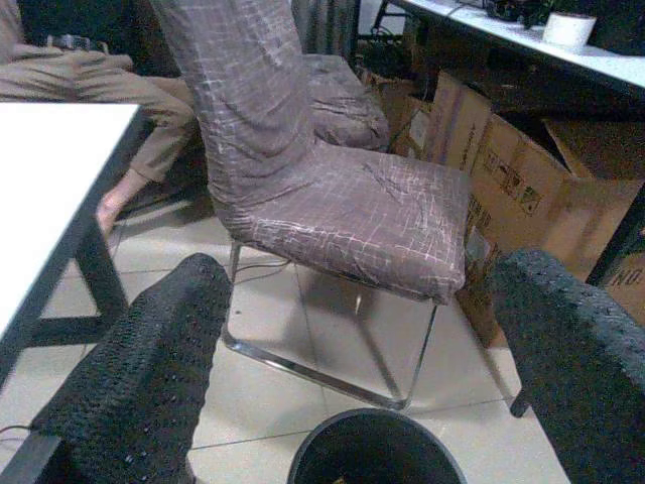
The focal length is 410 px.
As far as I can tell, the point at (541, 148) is 0.795 meters from the camera.
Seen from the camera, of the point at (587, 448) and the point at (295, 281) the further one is the point at (295, 281).
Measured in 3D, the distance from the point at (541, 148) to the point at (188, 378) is 0.866 meters.
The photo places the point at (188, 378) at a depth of 0.077 meters.
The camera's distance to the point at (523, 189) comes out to 0.846 meters.
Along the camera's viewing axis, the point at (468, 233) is 1.052 meters out.
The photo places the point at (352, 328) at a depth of 1.039 meters.
